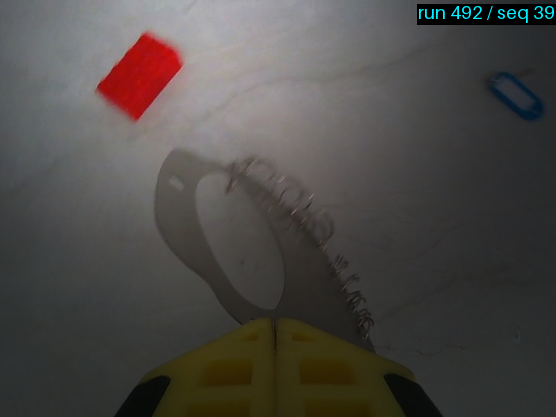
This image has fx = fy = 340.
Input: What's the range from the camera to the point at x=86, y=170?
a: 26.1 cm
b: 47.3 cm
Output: a: 26.1 cm
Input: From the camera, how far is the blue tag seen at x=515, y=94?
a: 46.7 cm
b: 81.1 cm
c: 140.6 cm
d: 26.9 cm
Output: d: 26.9 cm
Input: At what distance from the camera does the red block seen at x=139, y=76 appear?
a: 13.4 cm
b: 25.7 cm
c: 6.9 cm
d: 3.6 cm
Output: b: 25.7 cm
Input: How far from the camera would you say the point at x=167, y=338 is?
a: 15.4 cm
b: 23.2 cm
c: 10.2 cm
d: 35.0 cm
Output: b: 23.2 cm
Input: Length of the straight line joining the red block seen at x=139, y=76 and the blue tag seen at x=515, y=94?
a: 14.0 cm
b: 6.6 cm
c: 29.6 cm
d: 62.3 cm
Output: c: 29.6 cm
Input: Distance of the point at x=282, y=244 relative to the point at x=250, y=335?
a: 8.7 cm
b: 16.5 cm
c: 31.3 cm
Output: b: 16.5 cm
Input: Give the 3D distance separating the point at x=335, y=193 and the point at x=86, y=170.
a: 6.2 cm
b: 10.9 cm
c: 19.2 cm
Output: c: 19.2 cm
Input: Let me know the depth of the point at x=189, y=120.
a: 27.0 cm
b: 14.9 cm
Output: a: 27.0 cm
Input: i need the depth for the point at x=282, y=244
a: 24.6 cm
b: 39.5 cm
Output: a: 24.6 cm
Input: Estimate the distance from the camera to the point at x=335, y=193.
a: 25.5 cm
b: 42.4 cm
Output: a: 25.5 cm
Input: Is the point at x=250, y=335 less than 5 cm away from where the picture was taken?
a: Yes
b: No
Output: b: No
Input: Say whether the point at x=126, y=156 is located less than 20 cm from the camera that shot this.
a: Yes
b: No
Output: b: No
